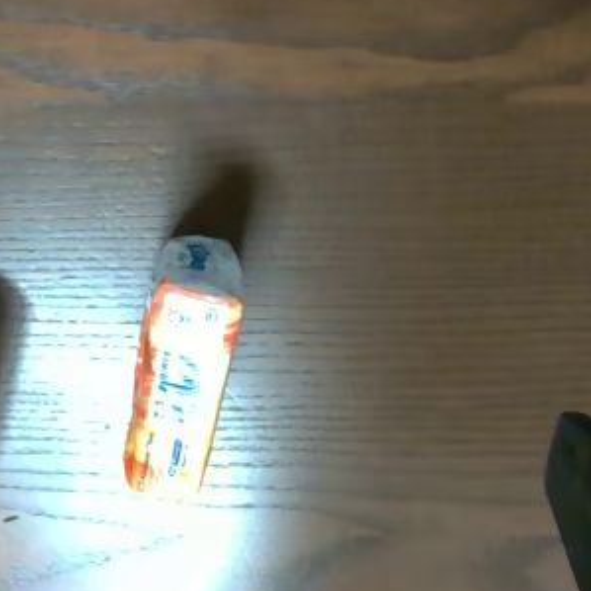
Measure the width of the orange packet at x=190, y=327 from the image. Use mm.
27

Estimate the distance from the camera to the orange packet at x=190, y=327. Use mm.
187

Guess the length of the orange packet at x=190, y=327. Use mm.
84

